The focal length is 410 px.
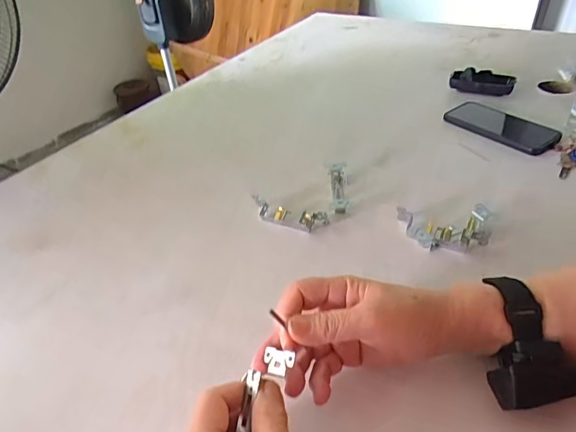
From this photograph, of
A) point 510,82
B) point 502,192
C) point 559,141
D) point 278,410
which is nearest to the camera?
point 278,410

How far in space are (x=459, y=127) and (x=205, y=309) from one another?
52.2cm

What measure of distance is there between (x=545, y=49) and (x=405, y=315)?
1.10 m

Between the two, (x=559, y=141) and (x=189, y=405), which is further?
(x=559, y=141)

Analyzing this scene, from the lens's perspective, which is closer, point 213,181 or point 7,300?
point 7,300

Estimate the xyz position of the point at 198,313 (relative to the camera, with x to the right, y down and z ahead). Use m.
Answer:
(-0.094, 0.102, 0.426)

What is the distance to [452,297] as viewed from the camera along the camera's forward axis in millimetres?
327

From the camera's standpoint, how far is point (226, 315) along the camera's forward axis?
1.398 ft

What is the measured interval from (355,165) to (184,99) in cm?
46.3

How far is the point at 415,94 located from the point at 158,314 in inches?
30.04

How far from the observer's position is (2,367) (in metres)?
0.40

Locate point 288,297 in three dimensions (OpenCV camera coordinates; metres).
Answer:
(0.000, 0.064, 0.319)

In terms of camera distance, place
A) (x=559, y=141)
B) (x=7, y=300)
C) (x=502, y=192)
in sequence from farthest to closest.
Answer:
(x=559, y=141) > (x=502, y=192) > (x=7, y=300)

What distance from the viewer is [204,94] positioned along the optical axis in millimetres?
914

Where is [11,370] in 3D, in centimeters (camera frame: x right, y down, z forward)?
(-26.6, 14.9, 39.2)

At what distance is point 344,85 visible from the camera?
1.00 meters

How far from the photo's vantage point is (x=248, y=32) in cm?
217.8

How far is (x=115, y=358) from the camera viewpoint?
396 mm

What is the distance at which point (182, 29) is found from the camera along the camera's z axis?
1627mm

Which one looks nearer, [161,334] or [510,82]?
[161,334]

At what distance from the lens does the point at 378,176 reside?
1.940 ft

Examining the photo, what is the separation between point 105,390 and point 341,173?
1.279ft
